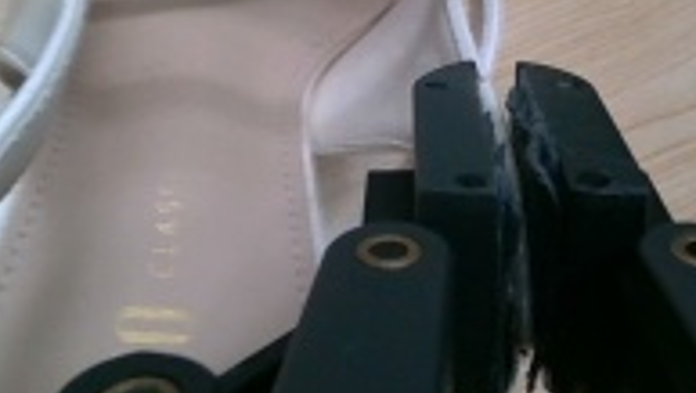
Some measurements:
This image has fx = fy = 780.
### Tell me the distance between the camera and pixel x=70, y=239. Use a full sentence.
From the lens, pixel x=70, y=239 is about 6 inches away.

### How far is pixel x=596, y=117 from me, looking through this camera? Use a full sentence.
The distance from the camera to pixel x=596, y=117 comes out to 4 inches.

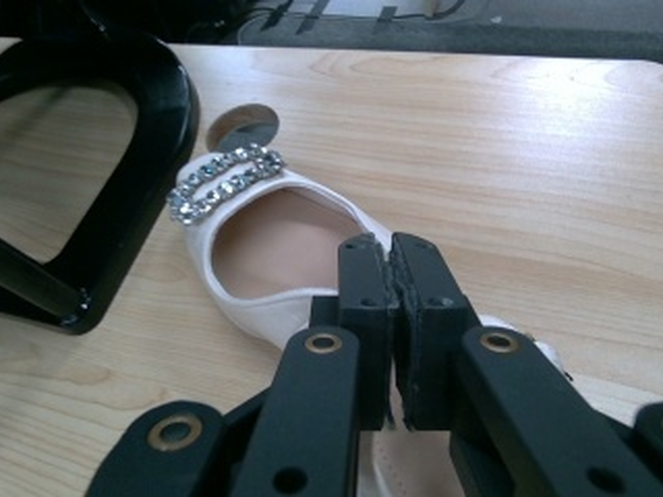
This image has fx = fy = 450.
### Tell me the distance between the camera and pixel x=112, y=346. Use a full sentence.
From the lens, pixel x=112, y=346 is about 9 inches away.

### How far is the white sandal at pixel x=262, y=249 from me, looking through this camera? Use a full sentence.
The distance from the camera to the white sandal at pixel x=262, y=249 comes out to 9 inches.

